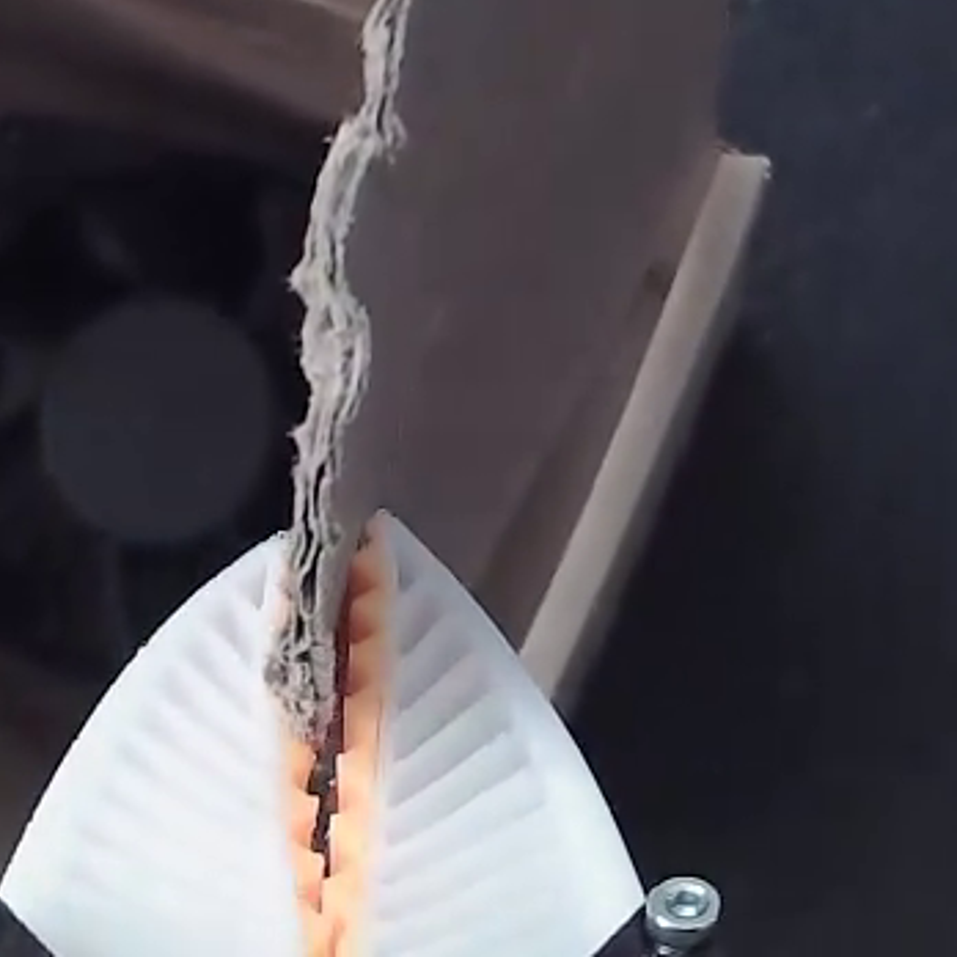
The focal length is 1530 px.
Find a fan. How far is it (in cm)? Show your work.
Pixel: (127, 416)
Edge pixels: (45, 664), (174, 149)
Size in the image = √((174 − 45)² + (664 − 149)²) = 531 px
Physical size ≈ 10.0 cm
Distance from the camera = focal length × physical size ÷ size in the image = 1530 × 10.0 ÷ 531 = 28.8 cm
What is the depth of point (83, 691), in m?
0.270
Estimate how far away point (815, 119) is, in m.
0.267
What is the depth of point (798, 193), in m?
0.265
